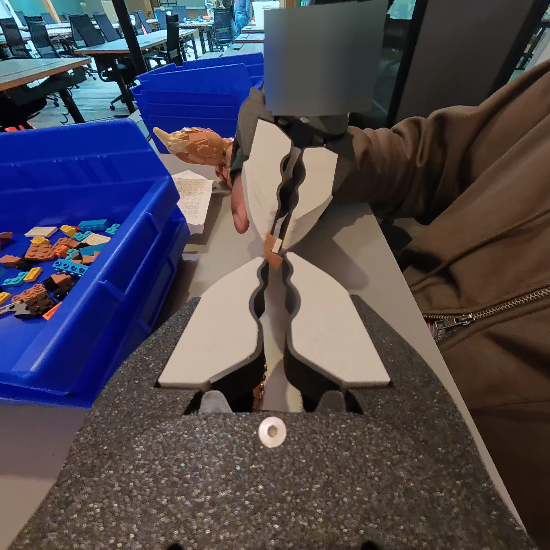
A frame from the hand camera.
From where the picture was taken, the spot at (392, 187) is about 36.0 cm away.
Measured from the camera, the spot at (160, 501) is 4.1 cm away.
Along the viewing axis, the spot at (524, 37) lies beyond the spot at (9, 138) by 27.8 cm.
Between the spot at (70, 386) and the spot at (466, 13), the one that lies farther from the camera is the spot at (466, 13).
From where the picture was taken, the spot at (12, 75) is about 161.8 cm away.
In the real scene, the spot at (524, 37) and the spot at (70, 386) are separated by 93.5 cm, point to point.
